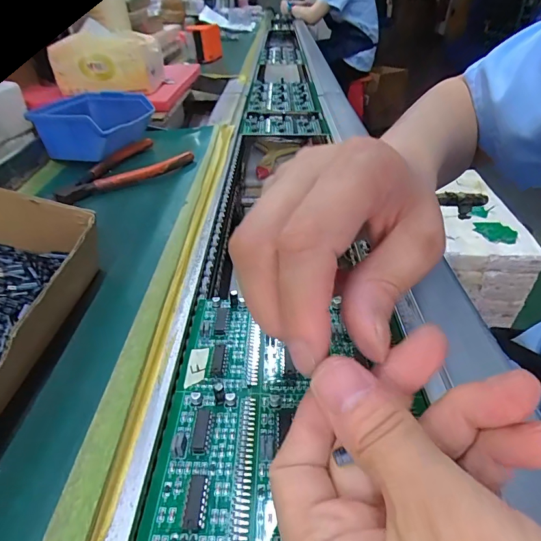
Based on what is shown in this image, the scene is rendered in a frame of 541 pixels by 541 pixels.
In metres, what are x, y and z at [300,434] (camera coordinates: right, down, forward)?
(0.010, 0.054, 0.124)

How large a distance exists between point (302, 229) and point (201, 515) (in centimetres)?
11.7

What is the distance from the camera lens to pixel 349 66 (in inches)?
83.73

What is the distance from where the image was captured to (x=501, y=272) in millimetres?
732

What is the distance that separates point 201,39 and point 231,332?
3.256 ft

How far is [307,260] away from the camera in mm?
112

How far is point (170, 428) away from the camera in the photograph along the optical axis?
0.175 m

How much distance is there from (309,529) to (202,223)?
241 millimetres

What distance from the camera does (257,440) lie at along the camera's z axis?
0.168 metres

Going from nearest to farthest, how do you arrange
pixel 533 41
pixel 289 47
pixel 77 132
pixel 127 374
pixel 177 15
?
pixel 127 374
pixel 533 41
pixel 77 132
pixel 177 15
pixel 289 47

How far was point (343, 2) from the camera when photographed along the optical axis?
202.1 cm

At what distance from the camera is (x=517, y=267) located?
725 millimetres

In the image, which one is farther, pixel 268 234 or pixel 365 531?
pixel 268 234

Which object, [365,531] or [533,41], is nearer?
[365,531]

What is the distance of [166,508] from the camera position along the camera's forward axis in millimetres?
147

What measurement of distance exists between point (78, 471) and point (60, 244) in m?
0.150

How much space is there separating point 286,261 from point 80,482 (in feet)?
0.382

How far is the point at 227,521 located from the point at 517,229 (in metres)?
0.850

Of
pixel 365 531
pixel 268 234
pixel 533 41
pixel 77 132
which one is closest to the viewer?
pixel 365 531

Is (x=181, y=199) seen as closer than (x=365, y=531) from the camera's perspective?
No

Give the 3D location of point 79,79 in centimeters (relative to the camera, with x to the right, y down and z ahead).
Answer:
(-26.6, -26.6, 52.2)

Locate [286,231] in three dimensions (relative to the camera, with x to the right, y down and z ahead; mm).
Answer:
(5, -12, 118)

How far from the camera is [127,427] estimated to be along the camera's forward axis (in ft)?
0.516
